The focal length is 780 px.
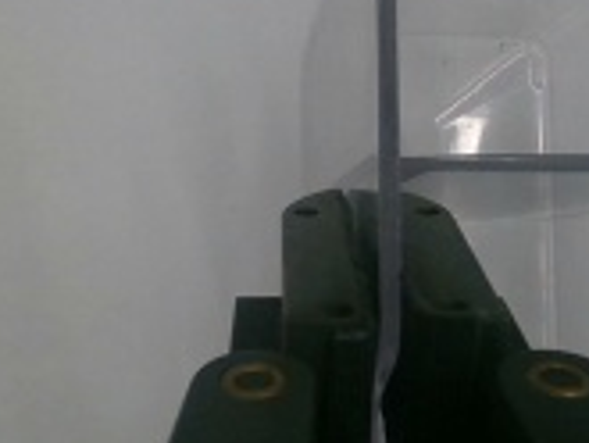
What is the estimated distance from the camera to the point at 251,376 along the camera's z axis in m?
0.072

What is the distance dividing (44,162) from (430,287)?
147mm

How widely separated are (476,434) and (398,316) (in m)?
0.014

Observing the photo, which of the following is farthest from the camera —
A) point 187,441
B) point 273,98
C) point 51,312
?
point 273,98

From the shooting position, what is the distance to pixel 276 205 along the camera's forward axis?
0.214 meters

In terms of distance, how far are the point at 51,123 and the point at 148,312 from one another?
0.056 m

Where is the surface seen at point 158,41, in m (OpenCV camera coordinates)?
(-0.038, -0.050, 0.214)

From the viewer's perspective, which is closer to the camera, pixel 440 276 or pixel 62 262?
pixel 440 276

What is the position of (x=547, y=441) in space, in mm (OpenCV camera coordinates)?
(20, 18, 63)

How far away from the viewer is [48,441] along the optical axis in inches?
7.50

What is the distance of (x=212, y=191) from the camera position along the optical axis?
211 millimetres

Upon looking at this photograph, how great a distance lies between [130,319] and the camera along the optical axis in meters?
0.200

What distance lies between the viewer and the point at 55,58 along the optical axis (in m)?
0.205

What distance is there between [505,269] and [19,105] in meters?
0.132

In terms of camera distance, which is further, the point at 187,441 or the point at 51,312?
the point at 51,312

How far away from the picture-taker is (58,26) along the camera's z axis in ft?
0.679

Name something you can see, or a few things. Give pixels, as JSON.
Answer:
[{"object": "thin clear wall", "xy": [369, 44]}]

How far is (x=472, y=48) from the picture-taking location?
214 millimetres
